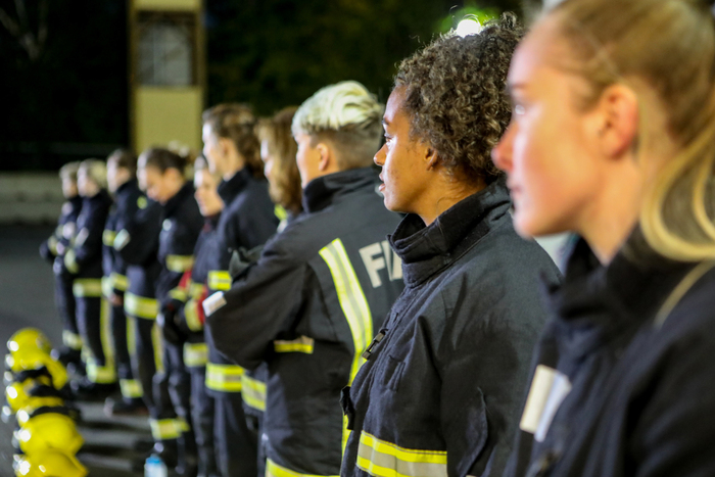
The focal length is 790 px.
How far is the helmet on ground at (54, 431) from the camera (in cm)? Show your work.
Edges: (16, 437), (83, 438)
Physical size ≈ 29.6 cm
Apparent size = √((83 − 16)² + (438 − 437)²) = 67 px
Distance = focal length × physical size ÷ apparent size = 790 × 29.6 ÷ 67 = 349.0 cm
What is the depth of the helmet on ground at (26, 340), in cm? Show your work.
Edges: (6, 344), (51, 345)
Physical size ≈ 27.5 cm
Apparent size = √((51 − 6)² + (345 − 344)²) = 45 px
Distance = focal length × physical size ÷ apparent size = 790 × 27.5 ÷ 45 = 482.8 cm
